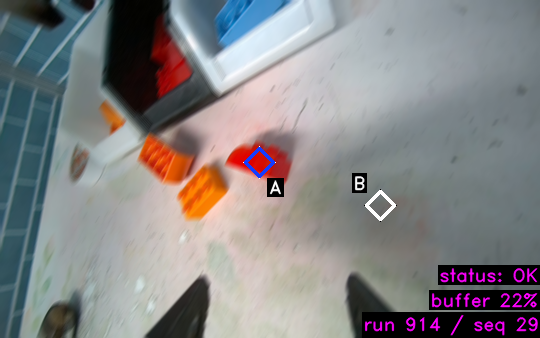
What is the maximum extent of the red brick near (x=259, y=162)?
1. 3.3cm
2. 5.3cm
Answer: 2.
